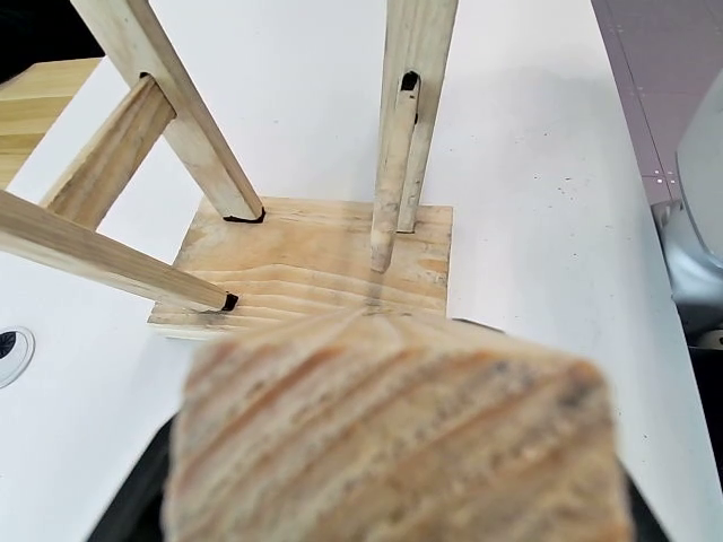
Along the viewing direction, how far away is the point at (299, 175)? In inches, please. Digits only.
14
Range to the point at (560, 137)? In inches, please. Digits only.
14
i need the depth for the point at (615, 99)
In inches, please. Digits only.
15
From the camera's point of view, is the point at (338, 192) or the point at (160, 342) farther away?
point at (338, 192)
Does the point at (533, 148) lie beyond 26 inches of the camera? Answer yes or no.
No.
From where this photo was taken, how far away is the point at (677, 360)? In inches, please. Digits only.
10
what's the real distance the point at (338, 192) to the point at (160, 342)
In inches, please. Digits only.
8
